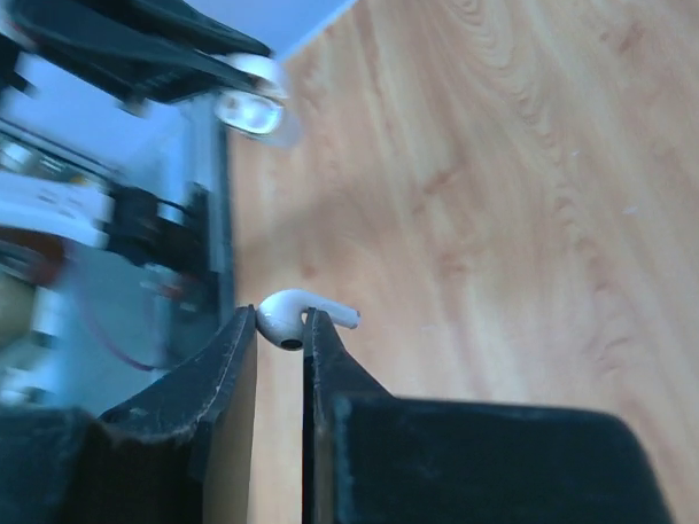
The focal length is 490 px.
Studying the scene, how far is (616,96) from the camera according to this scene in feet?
1.30

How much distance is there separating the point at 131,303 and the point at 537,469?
83.9cm

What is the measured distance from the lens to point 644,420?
0.33 meters

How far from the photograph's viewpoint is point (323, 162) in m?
0.58

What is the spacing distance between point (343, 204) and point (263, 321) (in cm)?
41.5

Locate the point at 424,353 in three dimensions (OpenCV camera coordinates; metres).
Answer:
(0.063, 0.079, 0.434)

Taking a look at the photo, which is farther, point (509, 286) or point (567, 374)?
point (509, 286)

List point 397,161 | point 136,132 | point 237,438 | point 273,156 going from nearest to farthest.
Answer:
1. point 237,438
2. point 397,161
3. point 273,156
4. point 136,132

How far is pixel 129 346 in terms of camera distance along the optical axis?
29.36 inches

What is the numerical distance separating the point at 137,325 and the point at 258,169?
324 mm

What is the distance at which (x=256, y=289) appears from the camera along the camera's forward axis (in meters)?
0.60

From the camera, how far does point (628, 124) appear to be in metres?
0.39

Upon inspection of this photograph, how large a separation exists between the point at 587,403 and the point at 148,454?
362 mm

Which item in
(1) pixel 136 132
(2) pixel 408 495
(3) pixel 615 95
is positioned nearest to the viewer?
(2) pixel 408 495

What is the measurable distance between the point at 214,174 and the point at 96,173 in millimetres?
359

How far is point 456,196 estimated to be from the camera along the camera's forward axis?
45.9cm

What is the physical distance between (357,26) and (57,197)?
0.42 m

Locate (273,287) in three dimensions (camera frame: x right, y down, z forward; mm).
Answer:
(-90, 30, 576)

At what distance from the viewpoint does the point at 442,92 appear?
50.5cm

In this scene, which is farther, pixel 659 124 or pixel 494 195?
pixel 494 195

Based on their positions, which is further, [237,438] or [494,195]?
[494,195]

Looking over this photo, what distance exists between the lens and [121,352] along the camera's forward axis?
758 mm

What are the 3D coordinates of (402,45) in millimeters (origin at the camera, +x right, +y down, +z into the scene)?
(58, -243, 559)
